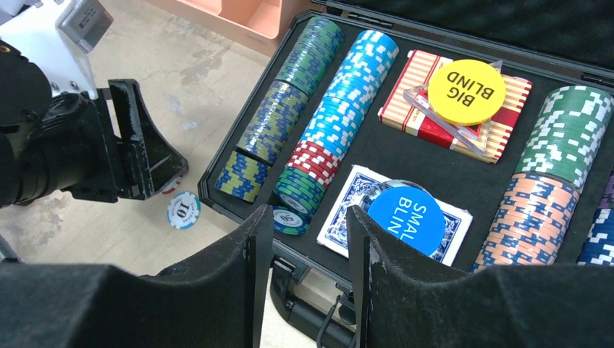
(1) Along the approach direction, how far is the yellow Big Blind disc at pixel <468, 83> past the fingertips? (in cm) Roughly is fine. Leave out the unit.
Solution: 11
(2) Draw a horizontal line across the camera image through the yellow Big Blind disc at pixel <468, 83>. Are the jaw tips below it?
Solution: yes
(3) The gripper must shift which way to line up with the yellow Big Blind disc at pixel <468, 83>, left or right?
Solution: right
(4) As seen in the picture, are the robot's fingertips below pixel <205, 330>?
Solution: no
